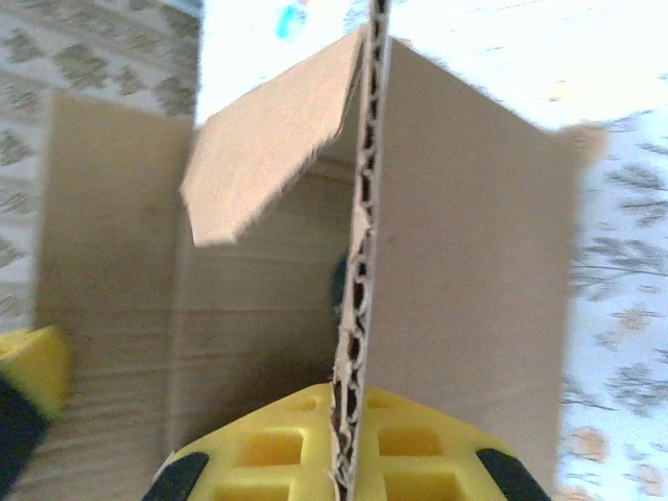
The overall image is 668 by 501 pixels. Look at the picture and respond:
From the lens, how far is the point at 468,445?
65 millimetres

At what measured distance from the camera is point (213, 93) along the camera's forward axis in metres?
0.612

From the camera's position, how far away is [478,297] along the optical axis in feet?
0.519

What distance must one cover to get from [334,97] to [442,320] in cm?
8.1

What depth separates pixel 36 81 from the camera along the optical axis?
1.852ft

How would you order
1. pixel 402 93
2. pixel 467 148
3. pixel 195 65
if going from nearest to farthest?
pixel 402 93
pixel 467 148
pixel 195 65

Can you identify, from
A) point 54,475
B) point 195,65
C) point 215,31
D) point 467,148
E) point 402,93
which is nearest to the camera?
point 402,93

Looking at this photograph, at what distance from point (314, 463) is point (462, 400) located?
4.08 inches

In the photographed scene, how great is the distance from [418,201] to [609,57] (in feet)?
0.578

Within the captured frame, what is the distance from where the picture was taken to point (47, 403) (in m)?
0.177

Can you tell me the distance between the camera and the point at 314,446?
66mm

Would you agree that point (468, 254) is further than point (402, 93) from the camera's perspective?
Yes

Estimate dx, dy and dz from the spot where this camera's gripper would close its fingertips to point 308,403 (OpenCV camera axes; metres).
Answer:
(-0.007, -0.005, -0.011)

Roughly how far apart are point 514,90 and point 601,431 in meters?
0.204

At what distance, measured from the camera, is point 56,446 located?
178 mm

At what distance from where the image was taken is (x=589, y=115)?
22.4 centimetres

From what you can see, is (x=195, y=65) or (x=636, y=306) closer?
(x=636, y=306)

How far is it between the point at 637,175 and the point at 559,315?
0.267 ft

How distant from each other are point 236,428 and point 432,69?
121 mm

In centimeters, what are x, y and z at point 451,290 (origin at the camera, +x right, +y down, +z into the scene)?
(4.0, 1.4, 14.4)

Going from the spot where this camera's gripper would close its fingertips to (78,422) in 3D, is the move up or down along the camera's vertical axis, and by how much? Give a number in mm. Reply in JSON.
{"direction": "down", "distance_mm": 43}

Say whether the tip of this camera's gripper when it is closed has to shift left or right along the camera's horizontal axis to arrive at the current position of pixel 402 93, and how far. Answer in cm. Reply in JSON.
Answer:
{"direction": "right", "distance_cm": 1.8}

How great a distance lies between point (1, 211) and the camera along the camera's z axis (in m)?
0.537

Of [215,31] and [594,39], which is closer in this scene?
[594,39]

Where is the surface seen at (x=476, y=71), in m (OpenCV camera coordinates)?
(0.096, -0.123, 0.279)

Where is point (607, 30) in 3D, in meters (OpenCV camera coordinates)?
(0.148, -0.120, 0.221)

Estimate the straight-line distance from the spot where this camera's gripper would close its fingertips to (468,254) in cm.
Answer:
8.2
